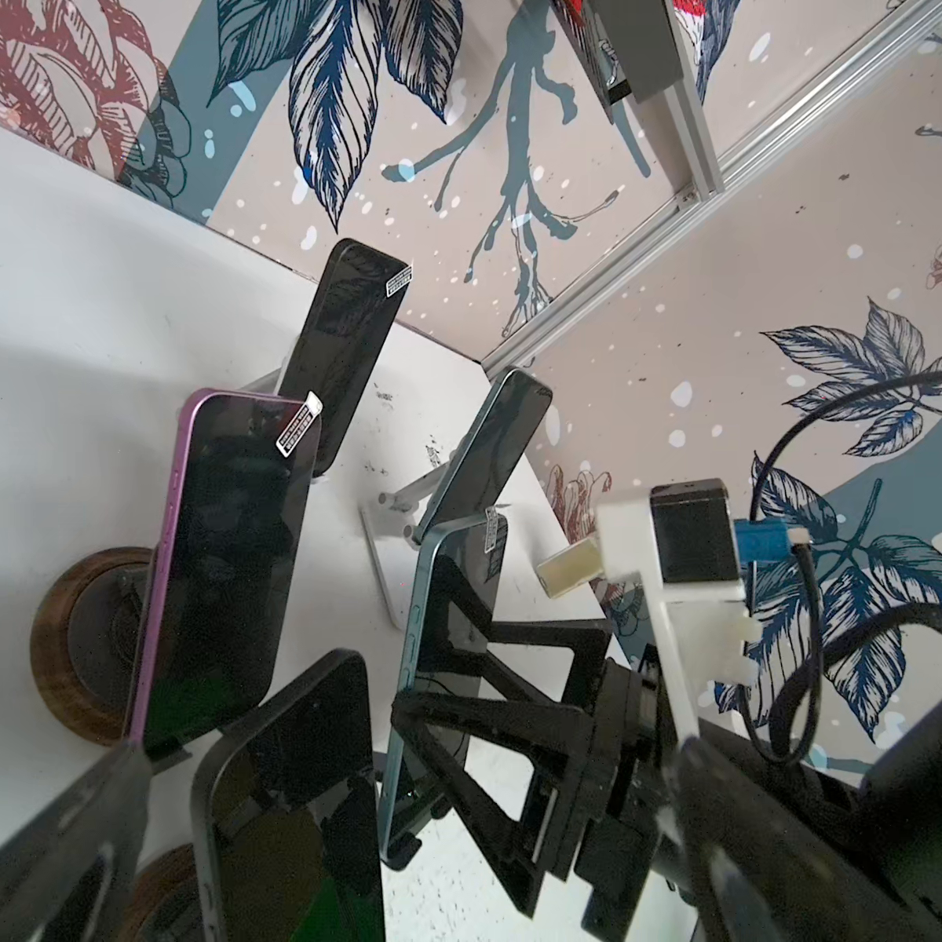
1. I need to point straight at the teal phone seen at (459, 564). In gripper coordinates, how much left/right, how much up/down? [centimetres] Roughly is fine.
Right by 2 cm and down by 6 cm
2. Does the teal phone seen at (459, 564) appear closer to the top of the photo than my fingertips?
Yes
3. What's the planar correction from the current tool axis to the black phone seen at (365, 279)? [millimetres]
Left by 23 mm and up by 38 mm
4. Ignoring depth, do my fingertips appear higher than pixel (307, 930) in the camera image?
Yes
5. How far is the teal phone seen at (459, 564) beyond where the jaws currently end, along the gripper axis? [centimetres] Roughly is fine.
13 cm
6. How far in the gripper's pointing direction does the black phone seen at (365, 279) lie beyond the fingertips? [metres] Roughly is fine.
0.25 m
